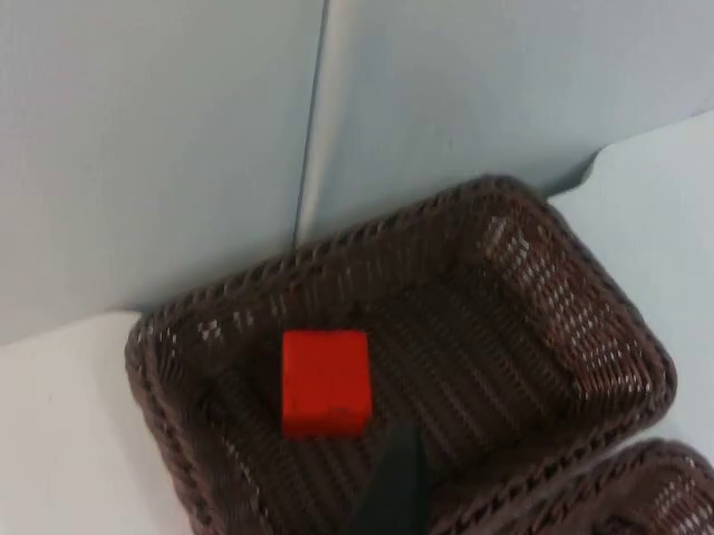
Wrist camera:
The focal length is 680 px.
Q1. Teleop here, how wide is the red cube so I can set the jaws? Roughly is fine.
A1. ~48 mm

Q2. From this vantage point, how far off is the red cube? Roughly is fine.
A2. ~386 mm

